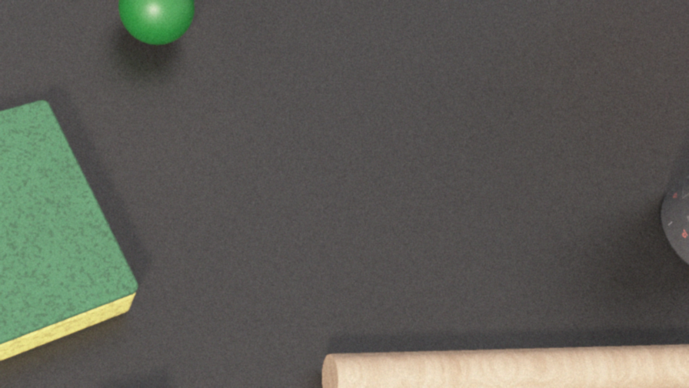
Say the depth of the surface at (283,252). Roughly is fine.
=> 588 millimetres
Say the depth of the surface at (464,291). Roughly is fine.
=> 613 millimetres
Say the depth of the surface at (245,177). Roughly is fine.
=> 603 millimetres
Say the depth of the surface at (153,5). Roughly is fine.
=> 591 millimetres
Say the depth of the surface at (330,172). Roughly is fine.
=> 622 millimetres
